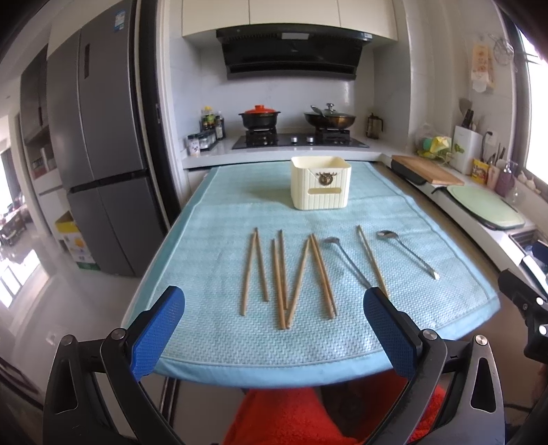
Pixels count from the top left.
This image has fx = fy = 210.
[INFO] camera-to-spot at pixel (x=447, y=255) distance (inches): 15.7
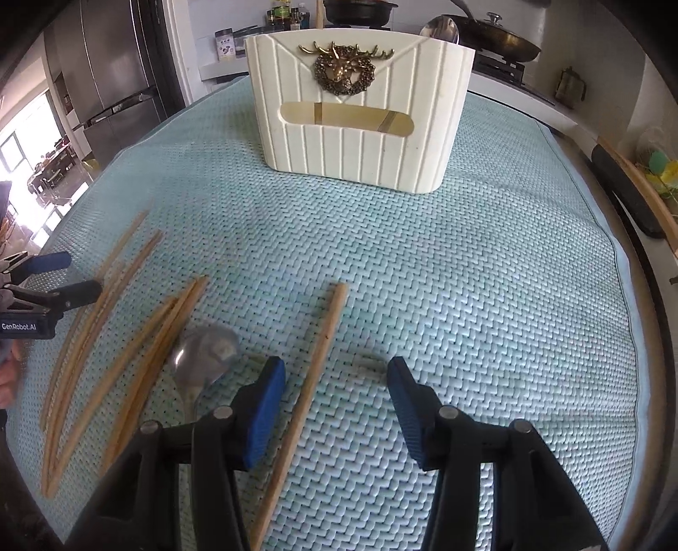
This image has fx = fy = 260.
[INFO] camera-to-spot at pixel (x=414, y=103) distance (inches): 4.9
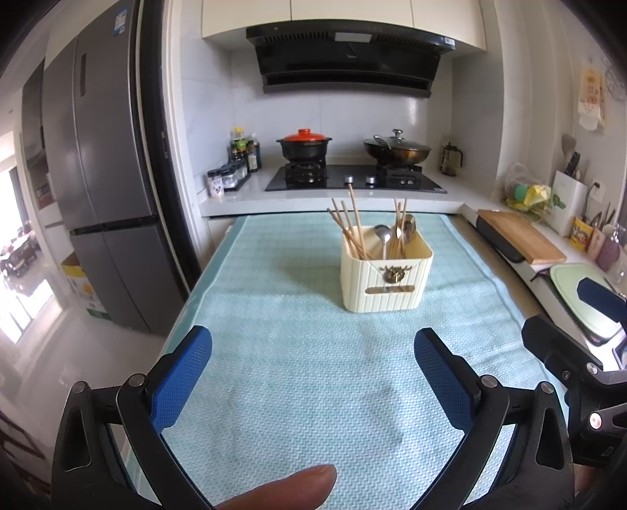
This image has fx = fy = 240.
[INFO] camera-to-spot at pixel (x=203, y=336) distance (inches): 4.0
